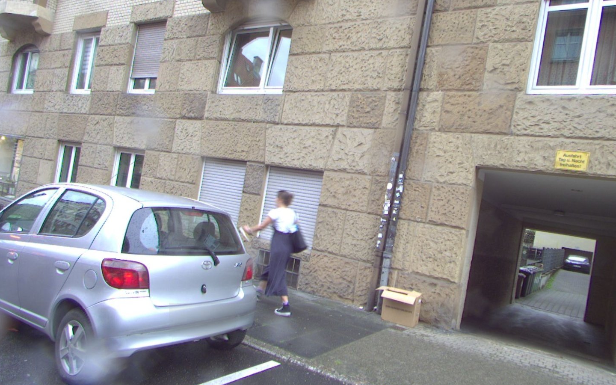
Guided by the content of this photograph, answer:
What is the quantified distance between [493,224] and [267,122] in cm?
598

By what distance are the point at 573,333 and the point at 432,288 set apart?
604 centimetres

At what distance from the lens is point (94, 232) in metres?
3.46

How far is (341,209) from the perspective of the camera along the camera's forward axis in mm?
7294

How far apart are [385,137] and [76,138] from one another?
9.68 m

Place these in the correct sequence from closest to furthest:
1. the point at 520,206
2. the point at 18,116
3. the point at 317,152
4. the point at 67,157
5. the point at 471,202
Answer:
1. the point at 471,202
2. the point at 317,152
3. the point at 520,206
4. the point at 67,157
5. the point at 18,116

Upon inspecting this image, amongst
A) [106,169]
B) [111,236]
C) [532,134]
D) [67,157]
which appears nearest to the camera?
[111,236]

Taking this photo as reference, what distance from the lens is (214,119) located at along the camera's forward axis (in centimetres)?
942

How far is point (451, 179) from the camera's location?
619cm

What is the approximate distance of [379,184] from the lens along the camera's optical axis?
690 cm

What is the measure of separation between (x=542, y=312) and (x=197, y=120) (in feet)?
38.7

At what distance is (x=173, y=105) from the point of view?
406 inches

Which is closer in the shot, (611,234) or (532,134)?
(532,134)

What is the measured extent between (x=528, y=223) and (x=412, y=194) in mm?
9377

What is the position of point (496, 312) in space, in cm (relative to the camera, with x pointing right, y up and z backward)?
(509, -314, -1087)

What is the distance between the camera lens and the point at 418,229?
252 inches

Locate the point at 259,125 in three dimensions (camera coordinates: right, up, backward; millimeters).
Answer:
(-941, 1272, -8638)

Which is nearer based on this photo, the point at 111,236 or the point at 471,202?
the point at 111,236

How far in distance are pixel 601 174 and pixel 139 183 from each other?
31.2 feet

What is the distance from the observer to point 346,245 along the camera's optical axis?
712 centimetres

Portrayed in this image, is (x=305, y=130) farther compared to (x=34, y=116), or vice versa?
(x=34, y=116)

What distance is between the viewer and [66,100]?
13244 millimetres

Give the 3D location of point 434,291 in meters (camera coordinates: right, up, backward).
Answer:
(1.91, -1.44, -6.13)
